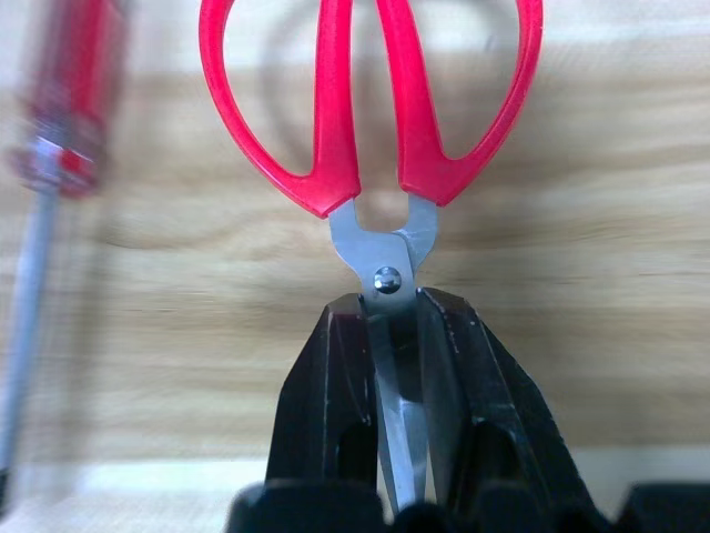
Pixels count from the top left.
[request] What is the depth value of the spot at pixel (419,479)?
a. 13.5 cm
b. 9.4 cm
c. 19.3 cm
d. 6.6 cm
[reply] b.
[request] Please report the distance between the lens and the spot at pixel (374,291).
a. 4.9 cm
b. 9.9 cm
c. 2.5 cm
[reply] b.
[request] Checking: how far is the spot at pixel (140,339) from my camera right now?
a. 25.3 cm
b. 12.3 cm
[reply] b.
